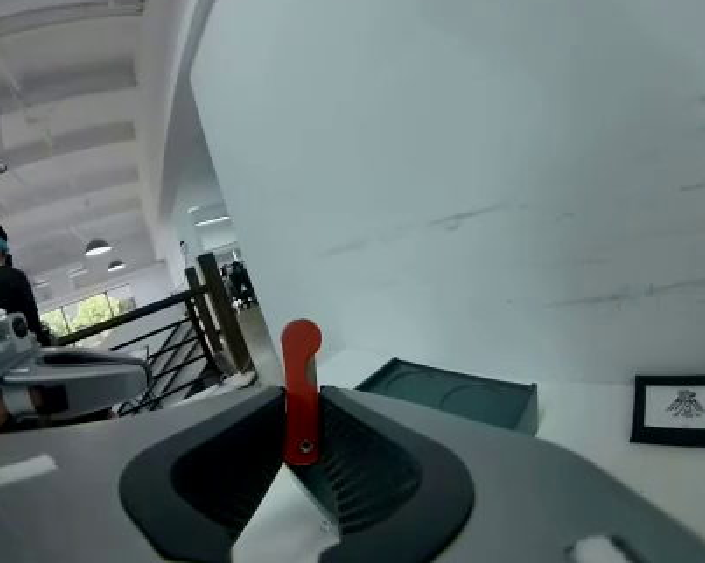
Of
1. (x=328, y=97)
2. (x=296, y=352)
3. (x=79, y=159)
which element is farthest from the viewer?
(x=79, y=159)

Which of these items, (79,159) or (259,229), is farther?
(79,159)

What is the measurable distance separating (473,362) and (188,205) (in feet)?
14.42

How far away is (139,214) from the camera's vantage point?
3.99 m

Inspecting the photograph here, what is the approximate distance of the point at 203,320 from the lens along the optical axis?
2.14 m

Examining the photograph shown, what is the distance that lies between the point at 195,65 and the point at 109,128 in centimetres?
323.7

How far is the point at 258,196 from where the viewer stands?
0.84 meters

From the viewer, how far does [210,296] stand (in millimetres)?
1999

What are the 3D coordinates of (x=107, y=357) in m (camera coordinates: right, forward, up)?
(-0.177, 0.142, -0.061)

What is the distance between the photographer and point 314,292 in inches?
31.14

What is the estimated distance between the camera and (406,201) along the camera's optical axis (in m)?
0.46

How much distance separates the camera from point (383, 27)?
339 mm

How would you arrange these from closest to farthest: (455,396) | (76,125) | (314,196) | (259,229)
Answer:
(455,396) < (314,196) < (259,229) < (76,125)

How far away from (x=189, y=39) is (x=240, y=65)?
47.6 cm

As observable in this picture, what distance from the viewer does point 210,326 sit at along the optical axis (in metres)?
2.18

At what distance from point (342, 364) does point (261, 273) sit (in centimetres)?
55.1

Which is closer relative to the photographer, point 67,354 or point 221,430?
point 221,430

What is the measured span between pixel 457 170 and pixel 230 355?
236.1 cm

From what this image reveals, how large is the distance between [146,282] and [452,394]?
553.6cm

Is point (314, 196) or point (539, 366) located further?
point (314, 196)

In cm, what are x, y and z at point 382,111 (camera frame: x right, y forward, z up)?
(6.1, 41.6, 29.8)

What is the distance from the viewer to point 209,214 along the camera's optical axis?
3.85 m

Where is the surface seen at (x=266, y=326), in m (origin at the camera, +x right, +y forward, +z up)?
(-0.391, 1.169, -0.211)
